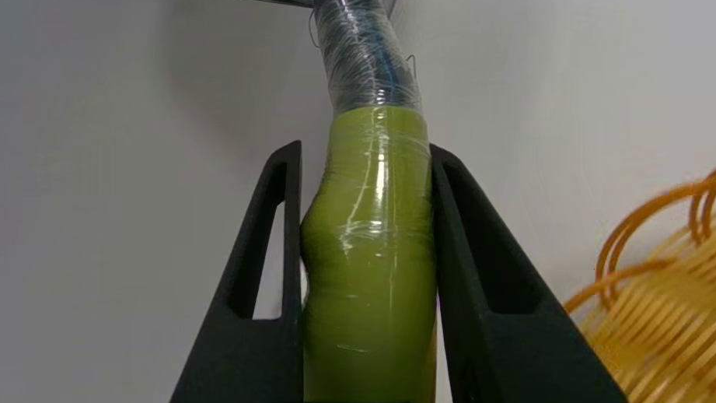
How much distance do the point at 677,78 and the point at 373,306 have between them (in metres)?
0.171

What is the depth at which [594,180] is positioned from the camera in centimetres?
20.4

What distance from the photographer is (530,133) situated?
0.222 metres

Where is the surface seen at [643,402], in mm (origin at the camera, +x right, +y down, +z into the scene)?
(83, 59, 153)

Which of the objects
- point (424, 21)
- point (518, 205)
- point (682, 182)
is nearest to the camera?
point (682, 182)

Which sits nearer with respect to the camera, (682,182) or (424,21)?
(682,182)

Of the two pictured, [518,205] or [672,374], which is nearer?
[672,374]

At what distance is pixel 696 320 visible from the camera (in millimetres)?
152

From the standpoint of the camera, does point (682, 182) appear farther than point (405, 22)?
No

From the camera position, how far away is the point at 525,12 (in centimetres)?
23.6

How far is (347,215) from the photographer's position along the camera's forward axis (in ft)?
0.320

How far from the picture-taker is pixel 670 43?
0.200m

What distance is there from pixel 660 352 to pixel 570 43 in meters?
0.132

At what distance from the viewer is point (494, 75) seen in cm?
23.8

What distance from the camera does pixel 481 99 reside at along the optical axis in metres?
0.238

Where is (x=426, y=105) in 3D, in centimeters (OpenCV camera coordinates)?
(3.4, -4.9, 25.5)

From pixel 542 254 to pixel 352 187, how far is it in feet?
0.446

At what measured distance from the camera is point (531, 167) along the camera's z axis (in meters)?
0.219

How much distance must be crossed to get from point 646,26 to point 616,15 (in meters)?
0.013

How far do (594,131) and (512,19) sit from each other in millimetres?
69

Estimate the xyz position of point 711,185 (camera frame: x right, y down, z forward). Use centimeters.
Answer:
(12.3, -0.6, 18.0)

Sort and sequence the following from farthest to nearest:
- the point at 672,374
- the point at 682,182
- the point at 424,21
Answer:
the point at 424,21 > the point at 682,182 > the point at 672,374
